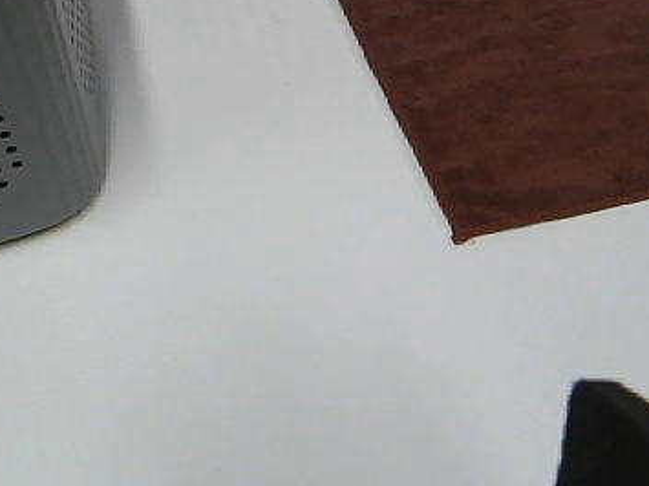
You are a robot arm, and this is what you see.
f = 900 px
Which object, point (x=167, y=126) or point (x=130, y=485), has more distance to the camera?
Point (x=167, y=126)
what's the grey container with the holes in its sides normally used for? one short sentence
It's normally used for holding or carrying things such as laundry.
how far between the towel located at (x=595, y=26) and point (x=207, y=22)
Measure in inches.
9.5 inches
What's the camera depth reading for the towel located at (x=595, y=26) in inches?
22.0 inches
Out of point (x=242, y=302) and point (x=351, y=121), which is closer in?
Point (x=242, y=302)
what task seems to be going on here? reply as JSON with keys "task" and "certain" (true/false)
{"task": "handling or folding a cloth laid on a white surface", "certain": false}
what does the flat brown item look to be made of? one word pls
Fabric
